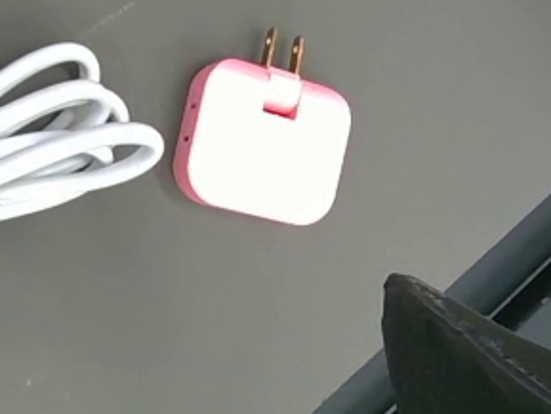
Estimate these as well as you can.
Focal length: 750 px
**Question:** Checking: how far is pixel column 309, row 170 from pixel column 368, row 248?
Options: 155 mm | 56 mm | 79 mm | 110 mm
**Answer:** 56 mm

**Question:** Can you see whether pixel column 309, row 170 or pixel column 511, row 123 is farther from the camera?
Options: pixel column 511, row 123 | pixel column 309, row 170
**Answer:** pixel column 511, row 123

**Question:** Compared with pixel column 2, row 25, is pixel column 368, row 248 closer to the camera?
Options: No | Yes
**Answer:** No

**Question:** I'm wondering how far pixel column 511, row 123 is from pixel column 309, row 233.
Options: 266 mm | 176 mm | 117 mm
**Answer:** 117 mm

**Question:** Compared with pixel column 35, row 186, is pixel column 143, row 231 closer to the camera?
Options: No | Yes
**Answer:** No

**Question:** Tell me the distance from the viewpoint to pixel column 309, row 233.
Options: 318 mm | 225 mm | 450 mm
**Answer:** 318 mm

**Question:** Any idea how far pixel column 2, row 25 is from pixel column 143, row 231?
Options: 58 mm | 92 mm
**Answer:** 92 mm

